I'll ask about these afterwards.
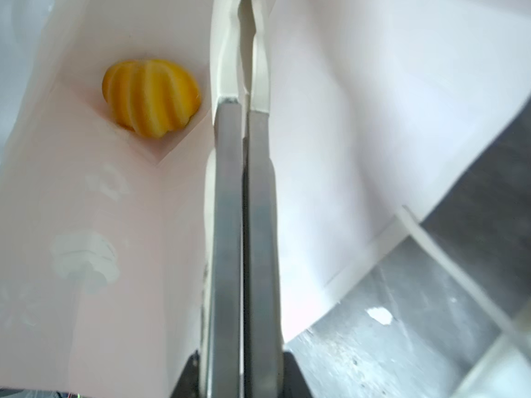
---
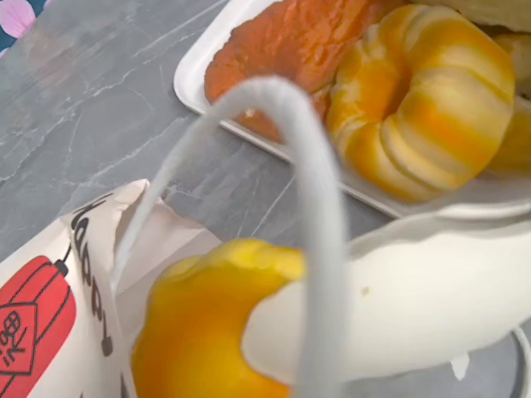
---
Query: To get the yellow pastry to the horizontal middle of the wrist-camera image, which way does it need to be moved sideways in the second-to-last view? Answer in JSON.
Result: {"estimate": "right"}
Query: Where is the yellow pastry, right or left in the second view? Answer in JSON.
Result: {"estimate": "right"}
